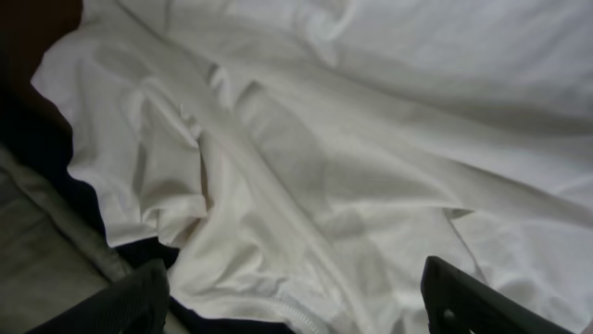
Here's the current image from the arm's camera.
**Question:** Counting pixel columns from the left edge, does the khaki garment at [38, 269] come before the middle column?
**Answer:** yes

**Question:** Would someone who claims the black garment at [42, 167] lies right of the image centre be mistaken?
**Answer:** yes

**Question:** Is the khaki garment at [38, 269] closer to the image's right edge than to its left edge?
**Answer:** no

